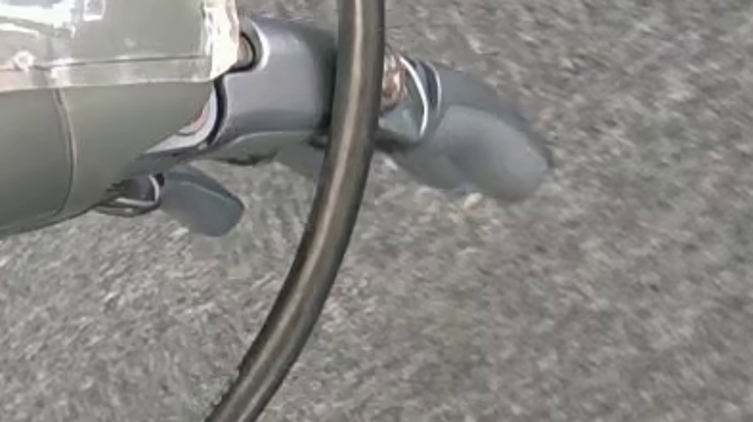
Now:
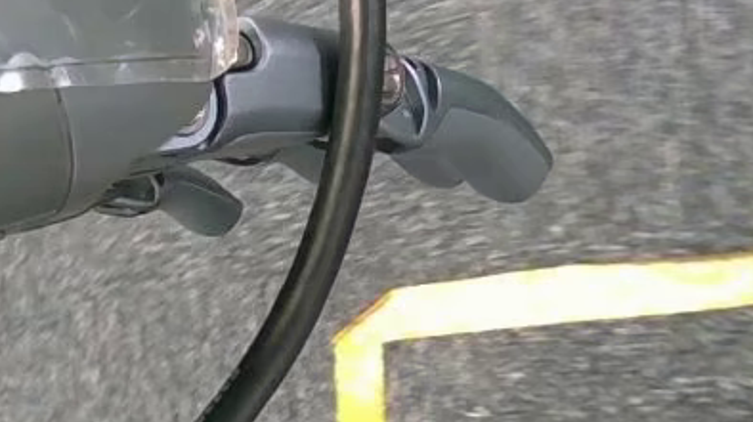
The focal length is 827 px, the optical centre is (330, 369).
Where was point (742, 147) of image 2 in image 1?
[710, 181]
